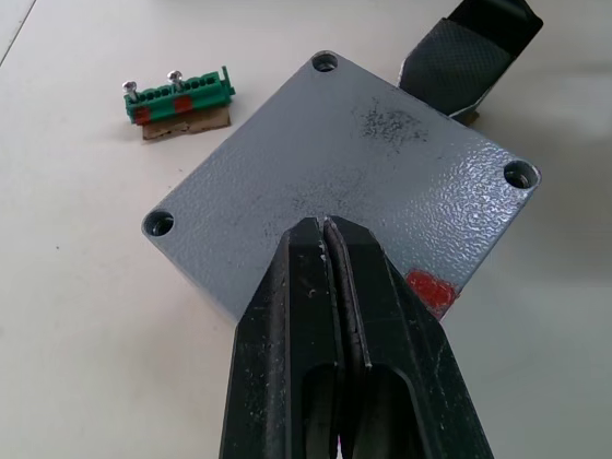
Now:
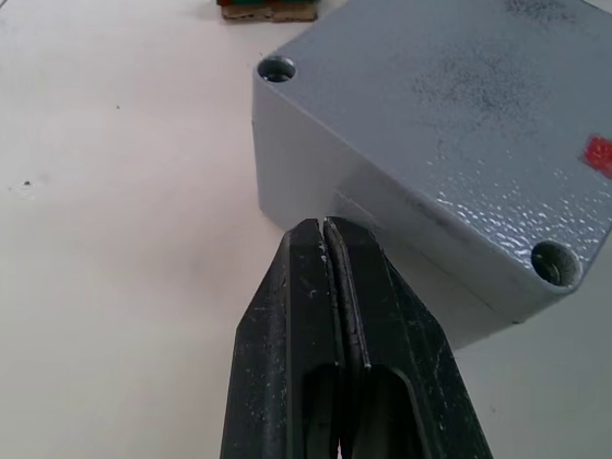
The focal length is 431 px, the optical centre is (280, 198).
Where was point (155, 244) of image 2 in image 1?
[98, 381]
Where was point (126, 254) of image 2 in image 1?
[74, 394]
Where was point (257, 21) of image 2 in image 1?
[175, 135]
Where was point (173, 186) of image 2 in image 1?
[109, 321]
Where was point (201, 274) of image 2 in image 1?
[138, 405]
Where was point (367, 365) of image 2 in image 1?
on the gripper
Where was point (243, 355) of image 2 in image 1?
on the gripper
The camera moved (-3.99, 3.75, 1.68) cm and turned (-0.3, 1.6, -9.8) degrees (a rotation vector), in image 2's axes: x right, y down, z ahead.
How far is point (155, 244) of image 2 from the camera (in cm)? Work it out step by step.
In image 1: (98, 381)
Lens distortion: small
Corrected for the turn = (98, 381) rotated by (0.3, -1.6, 9.8) degrees = (55, 346)
Shift in y = 346 − 244 = 102 px
Pixels from centre = 346 − 198 = 148 px
Depth = (focal length × move down − pixels from centre × move ahead) / shift = (431 × 3.75 − 148 × 1.68) / 102 = (1616.25 − 248.64) / 102 = 1367.61 / 102 = 13.4 cm
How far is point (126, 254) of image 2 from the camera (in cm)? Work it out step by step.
In image 1: (74, 394)
Lens distortion: small
Corrected for the turn = (74, 394) rotated by (0.3, -1.6, 9.8) degrees = (29, 355)
Shift in y = 355 − 254 = 101 px
Pixels from centre = 355 − 198 = 157 px
Depth = (focal length × move down − pixels from centre × move ahead) / shift = (431 × 3.75 − 157 × 1.68) / 101 = (1616.25 − 263.76) / 101 = 1352.49 / 101 = 13.4 cm
